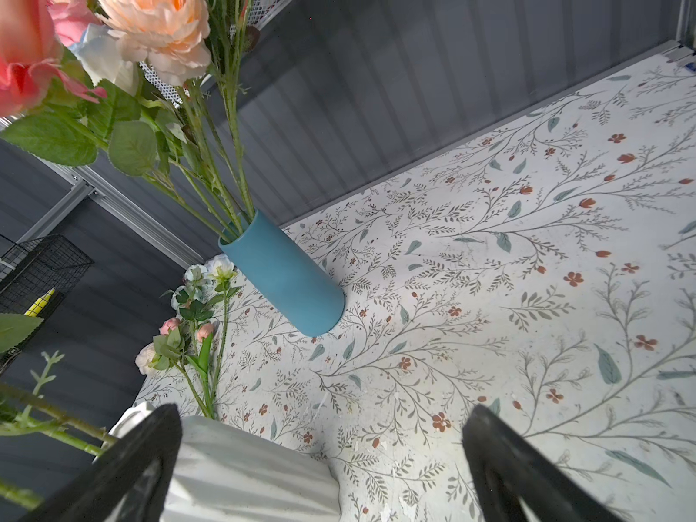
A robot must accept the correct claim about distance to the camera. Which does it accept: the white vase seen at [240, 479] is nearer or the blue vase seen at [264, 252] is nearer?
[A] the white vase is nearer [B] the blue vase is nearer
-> A
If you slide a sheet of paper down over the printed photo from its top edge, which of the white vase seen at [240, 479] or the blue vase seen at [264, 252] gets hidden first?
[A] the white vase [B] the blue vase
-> B
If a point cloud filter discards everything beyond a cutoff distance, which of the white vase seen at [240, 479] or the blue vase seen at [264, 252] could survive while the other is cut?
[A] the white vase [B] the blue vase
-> A
